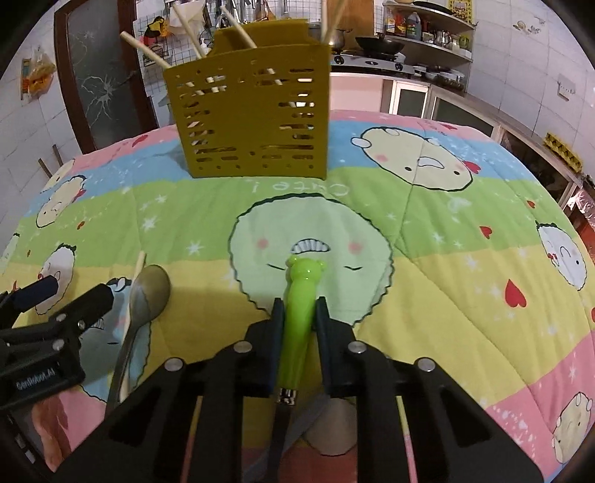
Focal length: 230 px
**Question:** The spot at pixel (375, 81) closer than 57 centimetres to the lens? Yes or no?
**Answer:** No

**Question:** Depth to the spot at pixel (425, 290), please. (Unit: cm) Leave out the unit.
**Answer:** 13.2

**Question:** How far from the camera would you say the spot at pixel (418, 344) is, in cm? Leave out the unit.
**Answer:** 11.0

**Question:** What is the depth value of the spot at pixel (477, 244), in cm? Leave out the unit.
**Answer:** 14.8

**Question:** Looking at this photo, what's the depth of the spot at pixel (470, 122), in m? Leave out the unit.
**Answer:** 0.908

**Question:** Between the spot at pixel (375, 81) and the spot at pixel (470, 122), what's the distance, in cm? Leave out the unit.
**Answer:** 60.9

